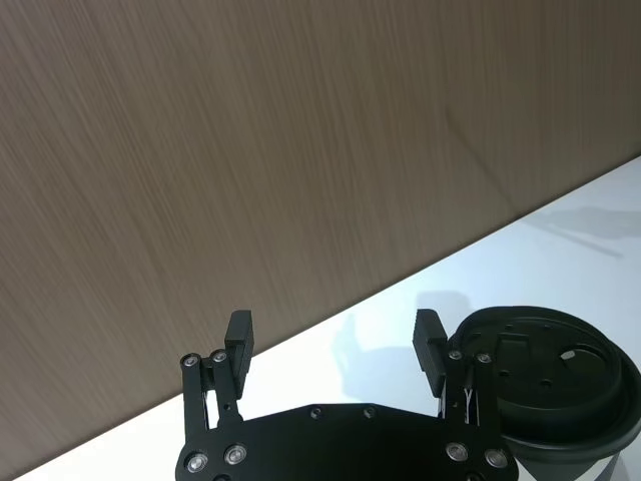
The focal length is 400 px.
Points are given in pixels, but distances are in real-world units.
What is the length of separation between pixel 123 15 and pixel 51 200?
14.7 centimetres

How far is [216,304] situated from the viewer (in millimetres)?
379

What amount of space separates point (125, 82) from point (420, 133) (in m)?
0.28

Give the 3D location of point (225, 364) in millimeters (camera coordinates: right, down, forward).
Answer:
(-38, 49, 158)

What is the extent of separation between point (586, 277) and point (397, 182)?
209 millimetres

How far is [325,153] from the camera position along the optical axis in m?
0.38

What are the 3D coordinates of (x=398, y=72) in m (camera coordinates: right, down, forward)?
(0.078, -0.169, 0.390)

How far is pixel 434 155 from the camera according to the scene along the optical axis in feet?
1.44

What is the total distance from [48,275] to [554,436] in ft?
1.15

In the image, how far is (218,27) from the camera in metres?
0.31

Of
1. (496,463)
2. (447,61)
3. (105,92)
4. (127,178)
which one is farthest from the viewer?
(447,61)

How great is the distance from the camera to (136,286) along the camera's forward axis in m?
0.34

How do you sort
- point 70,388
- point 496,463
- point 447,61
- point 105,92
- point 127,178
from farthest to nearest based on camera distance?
point 447,61
point 70,388
point 127,178
point 105,92
point 496,463

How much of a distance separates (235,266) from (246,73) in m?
0.17

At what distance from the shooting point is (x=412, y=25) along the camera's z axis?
0.38 m

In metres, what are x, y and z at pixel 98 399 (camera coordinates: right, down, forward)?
(-0.201, 0.143, 0.356)

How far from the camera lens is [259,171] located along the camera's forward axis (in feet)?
1.18

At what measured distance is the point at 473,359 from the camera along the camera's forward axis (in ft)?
0.51

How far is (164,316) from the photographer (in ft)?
1.18

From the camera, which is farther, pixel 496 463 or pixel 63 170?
pixel 63 170

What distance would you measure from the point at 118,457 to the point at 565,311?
41.7cm

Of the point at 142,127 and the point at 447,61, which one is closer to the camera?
the point at 142,127

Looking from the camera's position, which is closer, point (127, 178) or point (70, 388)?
point (127, 178)
